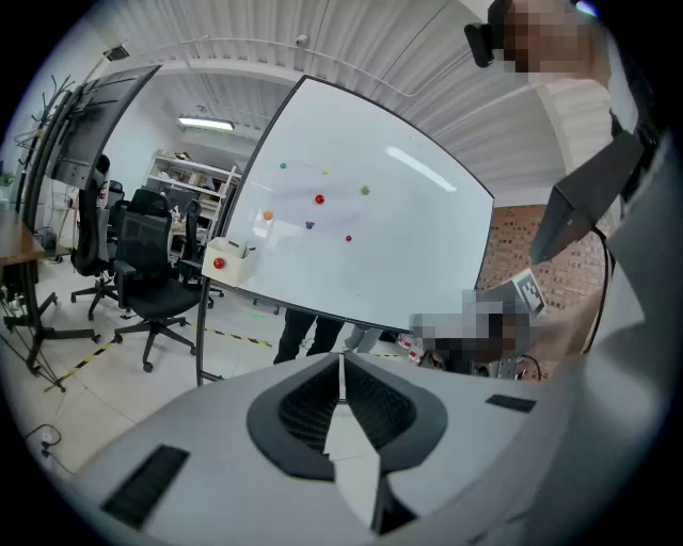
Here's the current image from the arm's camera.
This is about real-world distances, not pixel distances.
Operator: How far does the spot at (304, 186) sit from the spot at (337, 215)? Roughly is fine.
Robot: Approximately 166 millimetres
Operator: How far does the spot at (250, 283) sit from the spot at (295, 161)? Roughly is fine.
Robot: Approximately 483 millimetres
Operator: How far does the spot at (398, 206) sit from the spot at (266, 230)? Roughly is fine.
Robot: Approximately 544 millimetres
